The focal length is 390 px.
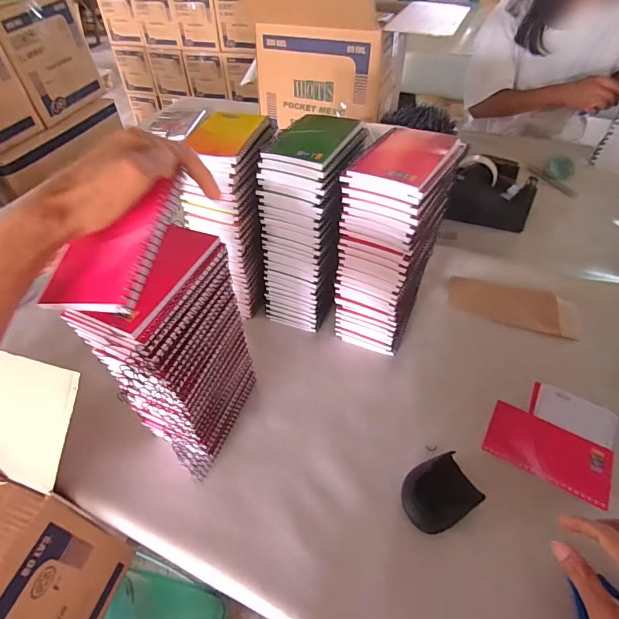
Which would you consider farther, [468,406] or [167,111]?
[167,111]

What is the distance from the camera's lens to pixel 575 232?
81.0cm

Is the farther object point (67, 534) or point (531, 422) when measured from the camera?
point (531, 422)

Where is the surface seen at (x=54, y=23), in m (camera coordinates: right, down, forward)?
(-0.671, -0.749, 0.959)

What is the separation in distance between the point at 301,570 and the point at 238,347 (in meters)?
0.247

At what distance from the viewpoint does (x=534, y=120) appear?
110.8cm

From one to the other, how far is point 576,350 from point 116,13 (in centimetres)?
240.0

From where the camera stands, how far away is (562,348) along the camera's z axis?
1.966 ft

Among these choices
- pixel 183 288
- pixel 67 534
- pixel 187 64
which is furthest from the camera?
pixel 187 64

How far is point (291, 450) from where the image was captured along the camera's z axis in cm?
49.3

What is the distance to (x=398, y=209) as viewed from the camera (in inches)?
17.20

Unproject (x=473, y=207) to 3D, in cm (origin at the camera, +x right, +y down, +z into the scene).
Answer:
(31.7, -19.9, 79.1)

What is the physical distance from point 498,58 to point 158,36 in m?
1.694

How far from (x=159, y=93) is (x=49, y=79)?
1301 mm

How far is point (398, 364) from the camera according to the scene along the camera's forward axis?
23.13 inches

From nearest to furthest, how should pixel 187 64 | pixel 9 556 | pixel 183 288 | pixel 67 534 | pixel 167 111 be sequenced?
pixel 183 288 < pixel 9 556 < pixel 67 534 < pixel 167 111 < pixel 187 64

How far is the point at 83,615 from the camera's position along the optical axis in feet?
1.625

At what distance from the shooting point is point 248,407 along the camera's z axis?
0.536 meters

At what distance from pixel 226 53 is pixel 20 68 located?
1254 mm

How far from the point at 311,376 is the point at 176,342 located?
26.6cm

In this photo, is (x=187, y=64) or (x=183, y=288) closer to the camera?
(x=183, y=288)

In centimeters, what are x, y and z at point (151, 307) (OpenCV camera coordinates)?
(-13.1, -0.2, 30.9)

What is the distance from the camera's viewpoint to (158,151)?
0.272m
